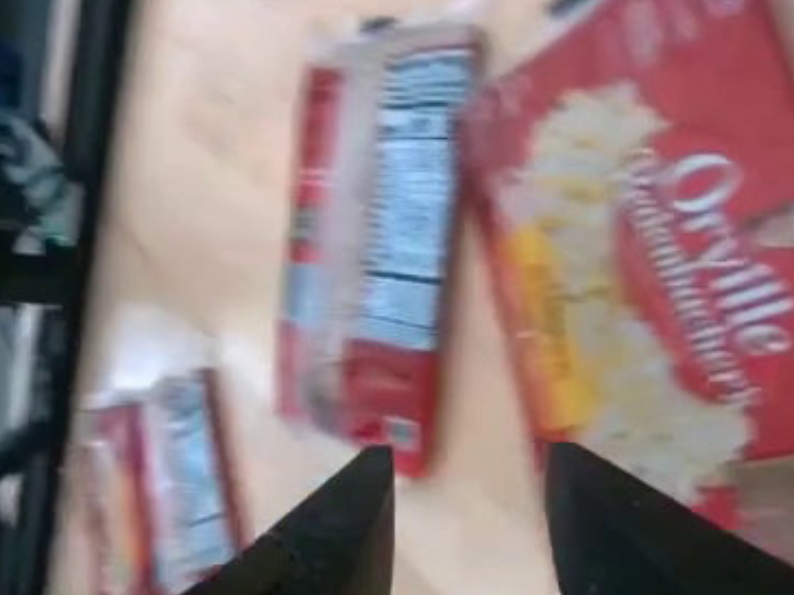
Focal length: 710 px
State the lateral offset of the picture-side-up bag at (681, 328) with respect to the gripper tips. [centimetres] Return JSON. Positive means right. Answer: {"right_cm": 6.0}
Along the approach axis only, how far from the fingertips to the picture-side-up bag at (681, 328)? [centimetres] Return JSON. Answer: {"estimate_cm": 7.2}
